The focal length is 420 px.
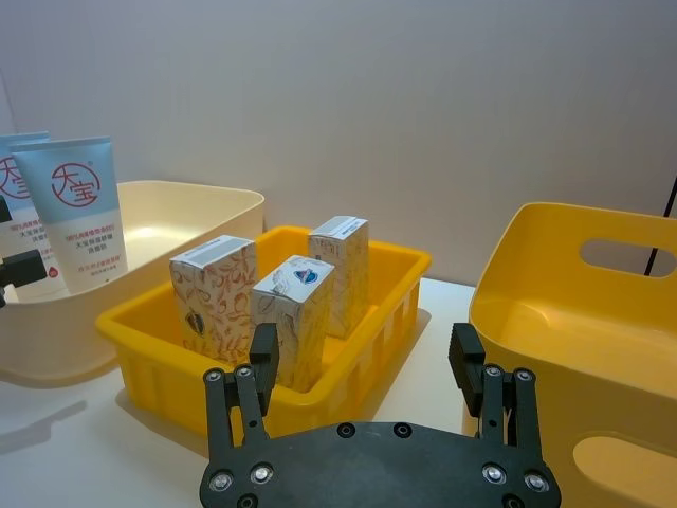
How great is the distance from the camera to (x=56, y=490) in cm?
24.8

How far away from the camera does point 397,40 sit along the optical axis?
44.5 centimetres

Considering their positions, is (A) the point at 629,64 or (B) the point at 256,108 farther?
(B) the point at 256,108

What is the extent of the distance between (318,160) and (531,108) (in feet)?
0.82

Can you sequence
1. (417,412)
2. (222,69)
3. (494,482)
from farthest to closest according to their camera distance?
(222,69)
(417,412)
(494,482)

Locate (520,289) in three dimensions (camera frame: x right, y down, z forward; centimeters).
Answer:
(19.5, 3.9, 44.9)

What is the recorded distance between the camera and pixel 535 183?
442 millimetres

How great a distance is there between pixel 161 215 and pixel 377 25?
16.39 inches

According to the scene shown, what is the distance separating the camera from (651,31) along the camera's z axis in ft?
1.19

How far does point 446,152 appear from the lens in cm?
46.7

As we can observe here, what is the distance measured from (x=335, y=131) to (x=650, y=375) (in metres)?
0.40

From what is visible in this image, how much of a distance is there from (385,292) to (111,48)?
1.751 ft

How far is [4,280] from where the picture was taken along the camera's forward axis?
240 mm

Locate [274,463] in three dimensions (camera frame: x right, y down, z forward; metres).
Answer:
(-0.018, 0.056, 0.110)

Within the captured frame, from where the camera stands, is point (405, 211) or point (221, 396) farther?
point (405, 211)

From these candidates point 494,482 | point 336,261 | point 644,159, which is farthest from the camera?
point 644,159

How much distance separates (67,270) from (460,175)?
1.334 feet

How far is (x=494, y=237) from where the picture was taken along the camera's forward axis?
0.48m

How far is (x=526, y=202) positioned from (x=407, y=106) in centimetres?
16.9

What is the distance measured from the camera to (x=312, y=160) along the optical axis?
0.53 metres

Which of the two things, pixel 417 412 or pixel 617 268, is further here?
pixel 617 268

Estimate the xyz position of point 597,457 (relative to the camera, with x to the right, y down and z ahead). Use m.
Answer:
(0.174, 0.139, 0.279)

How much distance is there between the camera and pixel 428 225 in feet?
1.66
